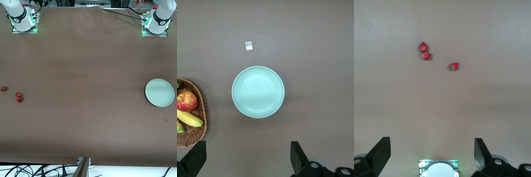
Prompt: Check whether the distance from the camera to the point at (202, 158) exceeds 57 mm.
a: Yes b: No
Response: a: Yes

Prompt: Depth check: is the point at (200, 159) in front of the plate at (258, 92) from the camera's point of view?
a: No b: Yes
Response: b: Yes

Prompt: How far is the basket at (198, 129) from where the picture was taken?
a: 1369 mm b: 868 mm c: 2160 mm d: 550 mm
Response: d: 550 mm

